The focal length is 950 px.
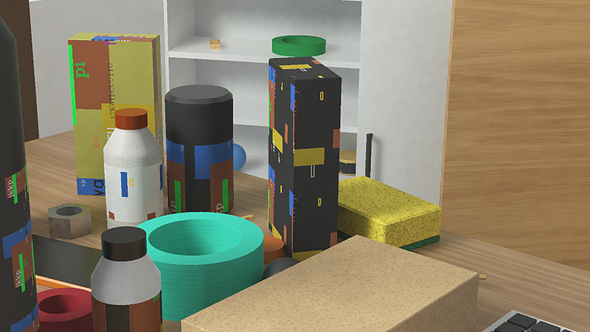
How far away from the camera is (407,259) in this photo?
0.71 m

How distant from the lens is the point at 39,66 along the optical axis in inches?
69.74

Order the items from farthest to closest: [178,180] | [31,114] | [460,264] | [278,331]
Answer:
[31,114] → [178,180] → [460,264] → [278,331]

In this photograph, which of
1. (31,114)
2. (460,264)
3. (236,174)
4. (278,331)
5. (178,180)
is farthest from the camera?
(31,114)

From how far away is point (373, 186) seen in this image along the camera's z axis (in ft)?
3.04

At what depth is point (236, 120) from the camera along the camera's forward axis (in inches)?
78.59

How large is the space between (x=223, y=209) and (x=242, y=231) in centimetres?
16.0

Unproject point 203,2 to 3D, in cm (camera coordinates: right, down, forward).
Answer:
(-20.5, -36.6, 211.6)

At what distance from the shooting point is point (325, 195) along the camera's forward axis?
82.1 cm

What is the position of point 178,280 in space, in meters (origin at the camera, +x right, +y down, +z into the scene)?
(-0.089, 0.087, 0.718)

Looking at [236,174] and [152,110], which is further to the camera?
[236,174]

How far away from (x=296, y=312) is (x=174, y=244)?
209 millimetres

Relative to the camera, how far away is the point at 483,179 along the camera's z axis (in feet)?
5.82

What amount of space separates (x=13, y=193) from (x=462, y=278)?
12.36 inches

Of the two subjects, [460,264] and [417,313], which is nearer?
[417,313]

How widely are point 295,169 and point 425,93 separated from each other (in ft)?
3.64

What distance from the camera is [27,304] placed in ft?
2.00

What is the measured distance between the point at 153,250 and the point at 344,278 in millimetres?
161

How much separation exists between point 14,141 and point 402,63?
1358mm

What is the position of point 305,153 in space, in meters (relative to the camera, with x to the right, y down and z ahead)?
(0.009, -0.010, 0.804)

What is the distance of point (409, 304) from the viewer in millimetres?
637

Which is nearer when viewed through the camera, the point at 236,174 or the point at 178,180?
the point at 178,180

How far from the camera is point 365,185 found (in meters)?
0.93
